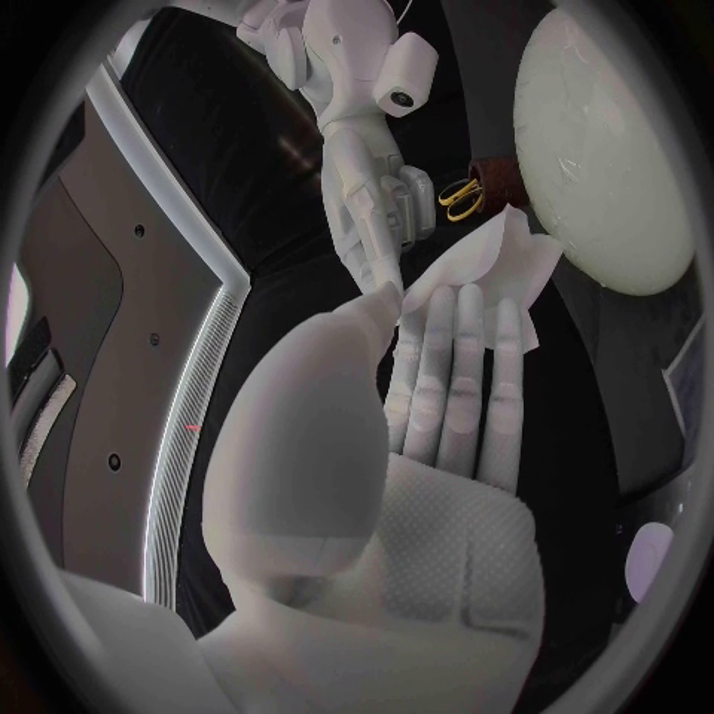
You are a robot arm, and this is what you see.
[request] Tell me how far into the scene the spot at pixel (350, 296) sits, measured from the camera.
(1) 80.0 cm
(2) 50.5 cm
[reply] (1) 80.0 cm
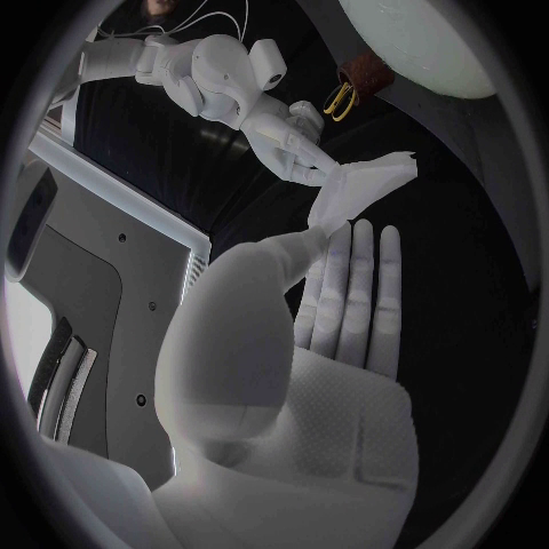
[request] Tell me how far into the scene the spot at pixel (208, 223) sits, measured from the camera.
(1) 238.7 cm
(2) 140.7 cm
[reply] (2) 140.7 cm
